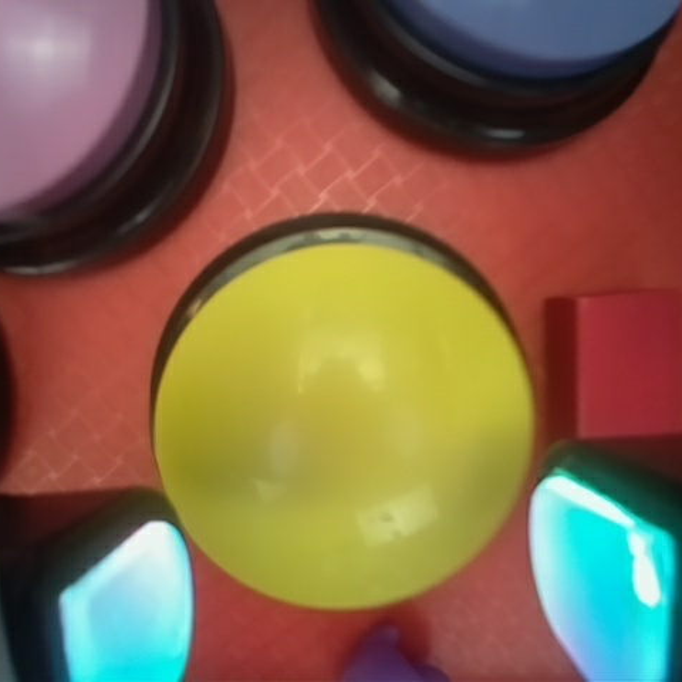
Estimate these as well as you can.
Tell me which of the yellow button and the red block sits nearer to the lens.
yellow button
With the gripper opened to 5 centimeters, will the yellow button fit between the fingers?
No.
